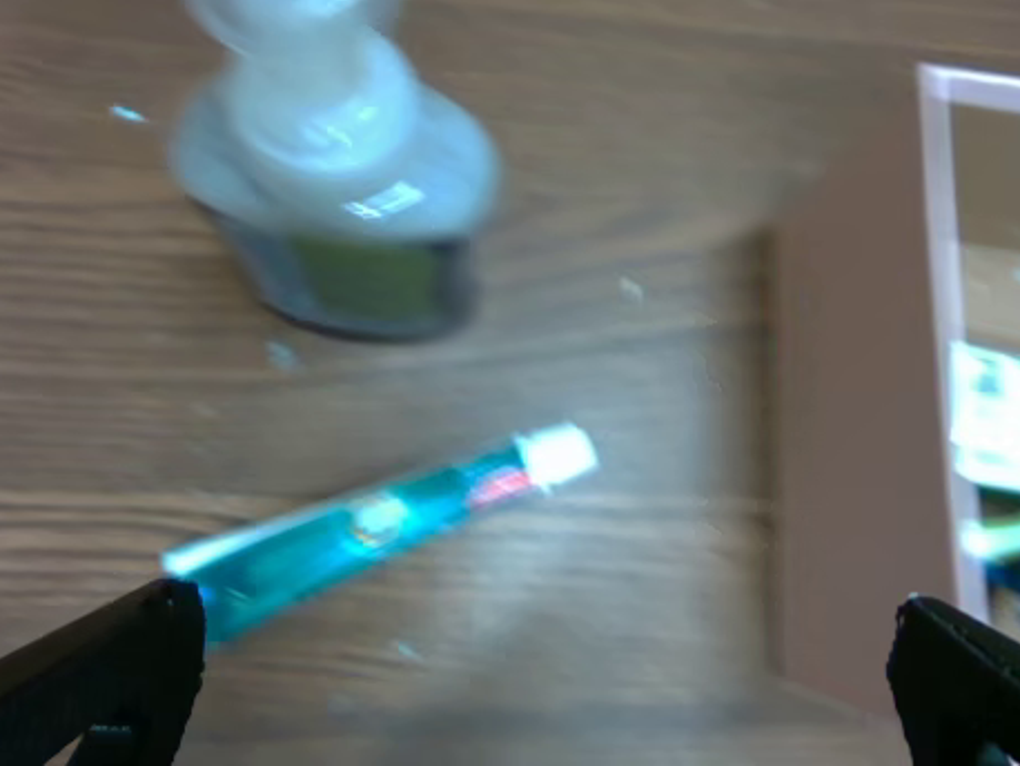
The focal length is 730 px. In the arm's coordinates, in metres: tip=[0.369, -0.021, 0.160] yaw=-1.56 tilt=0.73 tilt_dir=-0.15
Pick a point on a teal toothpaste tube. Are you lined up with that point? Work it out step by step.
Teal toothpaste tube: pixel (270, 564)
Spot straight below the gripper: (471, 584)
Error right in the picture: about -0.067 m
Error up in the picture: about 0.006 m
Picture right, in the arm's axes = (cos(yaw), sin(yaw)) = (cos(-1.56), sin(-1.56)) = (0.011, -1.000)
Picture up, in the arm's axes = (-sin(yaw), cos(yaw)) = (1.000, 0.011)
Move = error right * picture right + error up * picture up = -0.067 * (0.011, -1.000) + 0.006 * (1.000, 0.011) = (0.005, 0.067) m
Target = tip + move = (0.369, -0.021) + (0.005, 0.067) = (0.374, 0.046) m
Distance to move = sqrt(0.005^2 + 0.067^2) = 0.067 m
Lined up (within 0.02 m)? 0.067 >= 0.02, so no
